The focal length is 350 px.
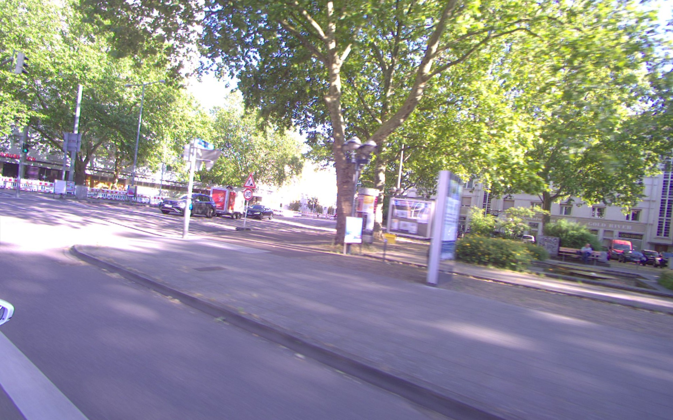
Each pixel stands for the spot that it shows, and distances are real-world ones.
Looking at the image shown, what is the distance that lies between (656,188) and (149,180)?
7415 cm

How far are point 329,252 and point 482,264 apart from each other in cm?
541

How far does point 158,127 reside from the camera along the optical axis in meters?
37.9

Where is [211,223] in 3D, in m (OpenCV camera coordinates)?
(-7.61, 0.26, 20.84)

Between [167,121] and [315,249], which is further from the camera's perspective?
[167,121]

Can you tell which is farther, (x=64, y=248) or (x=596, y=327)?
(x=64, y=248)

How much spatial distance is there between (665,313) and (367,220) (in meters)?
11.9

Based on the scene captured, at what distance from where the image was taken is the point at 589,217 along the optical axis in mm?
49263

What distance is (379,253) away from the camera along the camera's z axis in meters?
12.7

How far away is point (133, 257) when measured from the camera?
23.3 feet

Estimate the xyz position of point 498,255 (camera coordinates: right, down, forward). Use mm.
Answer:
(5638, 1224, 12168)

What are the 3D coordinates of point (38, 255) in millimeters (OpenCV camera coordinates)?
(-5838, 672, 6738)

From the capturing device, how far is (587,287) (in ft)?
33.2

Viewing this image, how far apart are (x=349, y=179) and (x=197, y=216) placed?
1529 cm

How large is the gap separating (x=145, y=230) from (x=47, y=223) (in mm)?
2992

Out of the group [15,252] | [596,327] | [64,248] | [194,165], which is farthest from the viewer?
[194,165]

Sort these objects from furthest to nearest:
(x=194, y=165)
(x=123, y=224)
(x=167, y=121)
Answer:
(x=167, y=121) > (x=123, y=224) > (x=194, y=165)

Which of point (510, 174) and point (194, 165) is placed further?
point (510, 174)

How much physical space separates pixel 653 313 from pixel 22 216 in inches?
718

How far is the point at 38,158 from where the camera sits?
4650 centimetres

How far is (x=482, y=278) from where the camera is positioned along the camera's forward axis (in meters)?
9.82

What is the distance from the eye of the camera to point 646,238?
45824 millimetres

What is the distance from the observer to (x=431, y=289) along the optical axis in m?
7.07
